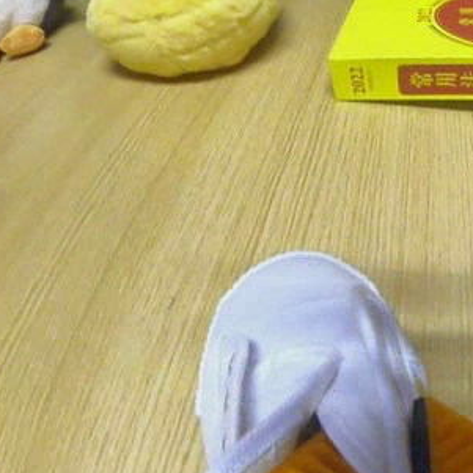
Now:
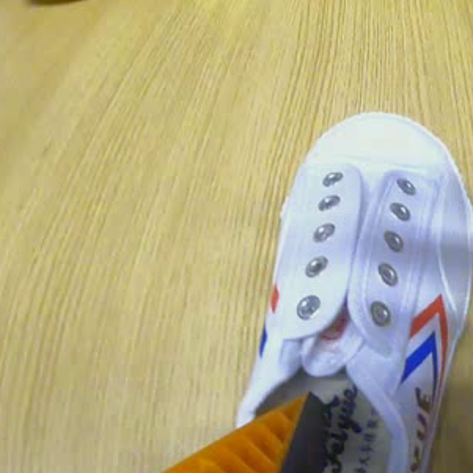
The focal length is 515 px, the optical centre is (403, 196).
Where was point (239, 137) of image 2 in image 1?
[442, 316]
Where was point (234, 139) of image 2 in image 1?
[437, 317]
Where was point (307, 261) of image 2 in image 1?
out of view
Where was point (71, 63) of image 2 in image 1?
[186, 175]
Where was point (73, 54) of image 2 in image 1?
[186, 161]
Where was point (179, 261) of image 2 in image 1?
out of view
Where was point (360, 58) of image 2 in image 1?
out of view
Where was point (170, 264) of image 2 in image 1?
out of view
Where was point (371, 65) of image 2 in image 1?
out of view
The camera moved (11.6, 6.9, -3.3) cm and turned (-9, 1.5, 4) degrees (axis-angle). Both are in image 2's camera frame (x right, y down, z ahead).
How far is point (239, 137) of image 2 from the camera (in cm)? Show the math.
In image 1: (442, 316)
Lens distortion: too large to triangulate
Depth ≈ 30.1 cm
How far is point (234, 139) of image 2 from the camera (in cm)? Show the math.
In image 1: (437, 317)
Lens distortion: too large to triangulate
Depth ≈ 30.0 cm
